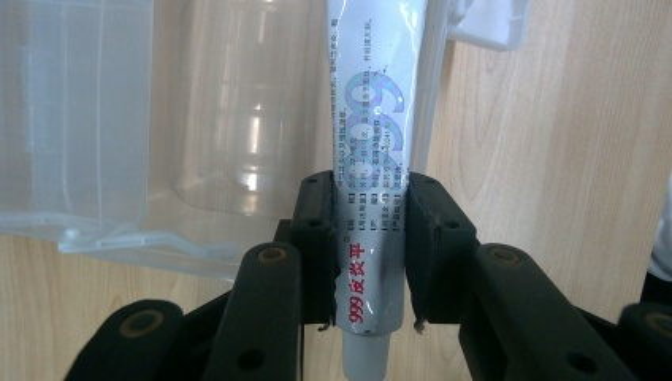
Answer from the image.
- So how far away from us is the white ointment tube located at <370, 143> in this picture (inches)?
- 3.6 inches
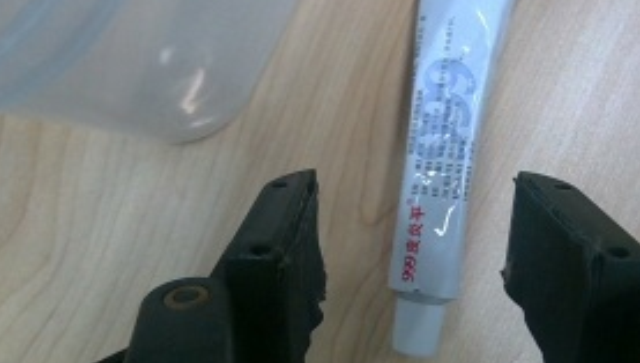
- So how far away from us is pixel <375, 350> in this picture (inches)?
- 6.4 inches
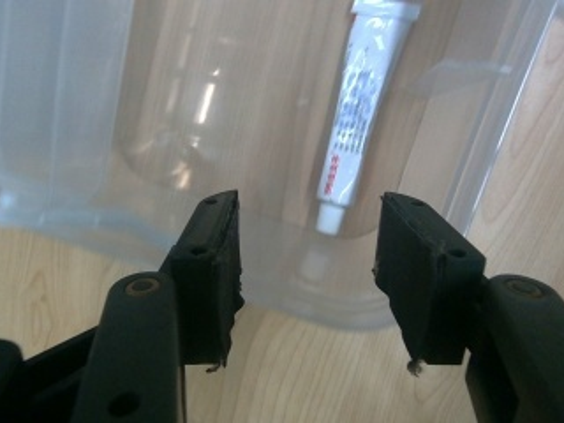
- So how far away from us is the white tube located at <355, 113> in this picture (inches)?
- 8.5 inches
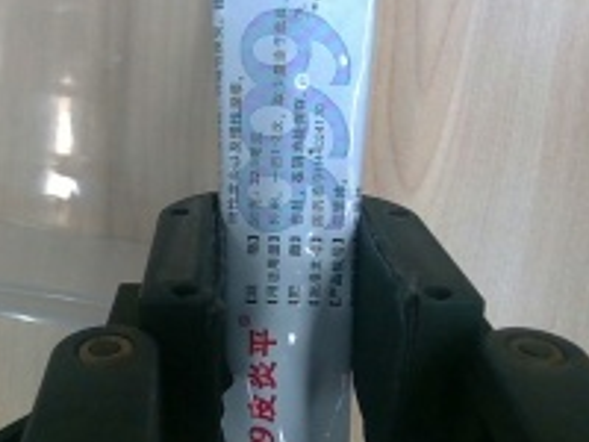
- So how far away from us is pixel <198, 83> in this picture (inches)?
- 10.0 inches
